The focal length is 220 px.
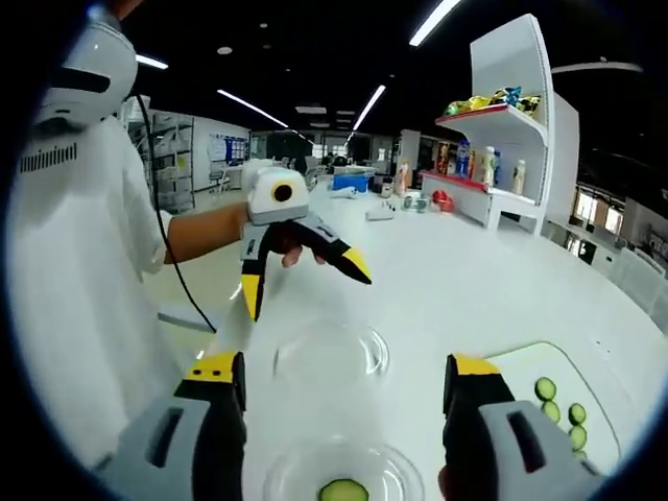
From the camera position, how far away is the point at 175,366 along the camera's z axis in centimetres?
24.7

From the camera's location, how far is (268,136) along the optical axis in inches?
226.12

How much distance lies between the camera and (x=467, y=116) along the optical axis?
0.845m

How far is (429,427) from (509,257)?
0.538 m

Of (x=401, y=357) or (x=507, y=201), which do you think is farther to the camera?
(x=507, y=201)

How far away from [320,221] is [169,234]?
10.63 inches

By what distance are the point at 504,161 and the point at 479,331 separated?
109.3cm

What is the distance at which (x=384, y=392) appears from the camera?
0.167 meters

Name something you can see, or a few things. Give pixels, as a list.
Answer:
- dish (341, 473)

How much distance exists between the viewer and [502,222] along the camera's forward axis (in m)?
0.907

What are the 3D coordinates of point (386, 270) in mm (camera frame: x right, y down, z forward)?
(69, 35, 386)

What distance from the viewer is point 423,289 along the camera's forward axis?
33.4 centimetres

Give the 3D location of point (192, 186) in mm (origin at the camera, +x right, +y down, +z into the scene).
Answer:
(-3433, -1433, 3832)

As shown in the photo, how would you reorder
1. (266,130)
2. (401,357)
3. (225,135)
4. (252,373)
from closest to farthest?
(252,373)
(401,357)
(225,135)
(266,130)

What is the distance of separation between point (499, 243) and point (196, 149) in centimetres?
626.5

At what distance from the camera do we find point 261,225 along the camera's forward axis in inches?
10.31

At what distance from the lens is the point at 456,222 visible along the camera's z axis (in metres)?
0.780

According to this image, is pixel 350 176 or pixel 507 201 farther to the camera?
pixel 350 176
